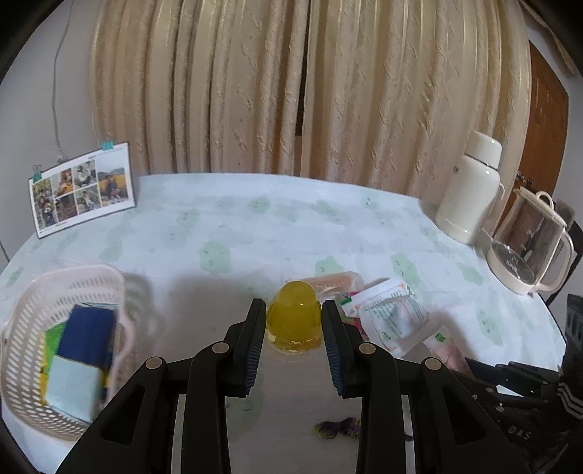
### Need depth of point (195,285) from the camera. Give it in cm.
24.6 cm

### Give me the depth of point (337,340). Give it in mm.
83 mm

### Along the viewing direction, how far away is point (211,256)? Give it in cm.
29.1 cm

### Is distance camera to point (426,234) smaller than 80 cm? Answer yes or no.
yes

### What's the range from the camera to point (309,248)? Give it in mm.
326 mm

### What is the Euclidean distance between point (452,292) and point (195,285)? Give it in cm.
35.9 cm

